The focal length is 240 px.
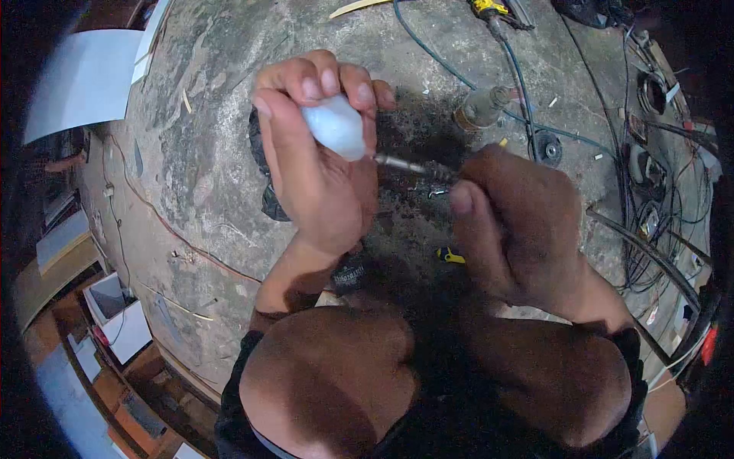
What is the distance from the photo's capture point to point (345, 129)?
0.341 feet

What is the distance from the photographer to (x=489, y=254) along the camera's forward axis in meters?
0.105

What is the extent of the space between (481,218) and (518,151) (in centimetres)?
41.1

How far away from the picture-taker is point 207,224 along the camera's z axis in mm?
565

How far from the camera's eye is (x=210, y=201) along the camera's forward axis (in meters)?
0.542

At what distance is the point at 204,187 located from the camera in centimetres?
52.9

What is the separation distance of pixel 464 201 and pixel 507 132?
15.99 inches

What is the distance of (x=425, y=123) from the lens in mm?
405

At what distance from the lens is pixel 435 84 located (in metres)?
0.375

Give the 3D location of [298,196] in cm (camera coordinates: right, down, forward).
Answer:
(-3.5, -1.9, 11.2)

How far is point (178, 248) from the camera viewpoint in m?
0.608

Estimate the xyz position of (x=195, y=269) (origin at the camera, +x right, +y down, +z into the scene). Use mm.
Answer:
(-586, 115, 624)

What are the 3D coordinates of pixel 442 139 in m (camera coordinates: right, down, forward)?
(0.138, -0.183, 0.409)

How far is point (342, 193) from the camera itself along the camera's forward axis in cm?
12.3

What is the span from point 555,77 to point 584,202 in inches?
11.65
